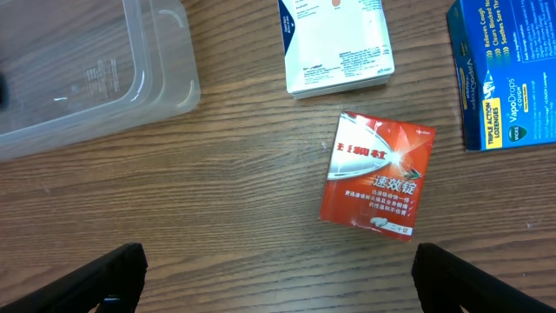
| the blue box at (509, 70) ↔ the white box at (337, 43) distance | 4.6 in |
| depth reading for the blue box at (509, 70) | 7.4 in |
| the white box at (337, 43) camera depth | 8.2 in |
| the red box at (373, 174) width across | 2.7 in |
